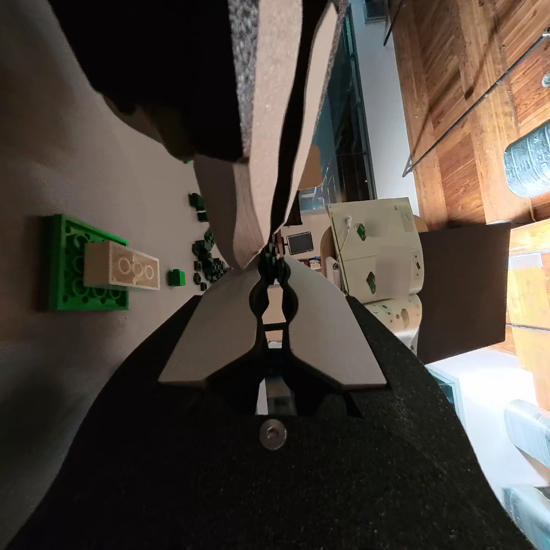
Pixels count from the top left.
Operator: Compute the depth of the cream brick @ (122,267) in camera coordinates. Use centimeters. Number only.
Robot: 9.2
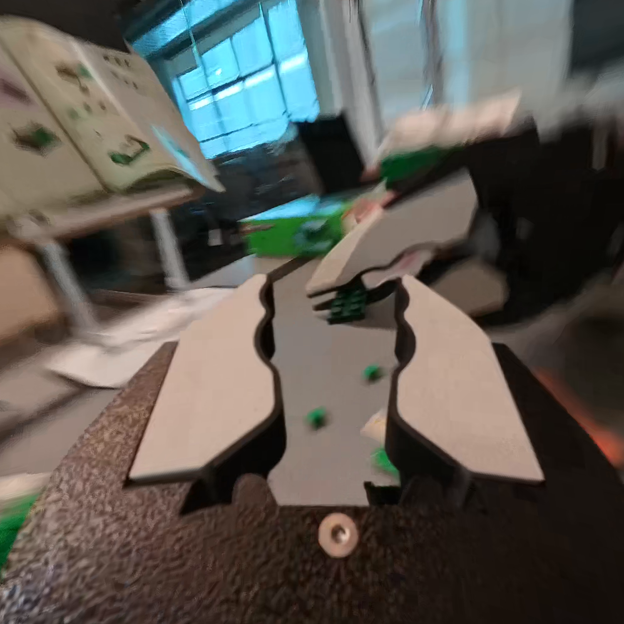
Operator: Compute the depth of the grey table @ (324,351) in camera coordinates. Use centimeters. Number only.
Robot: 31.4
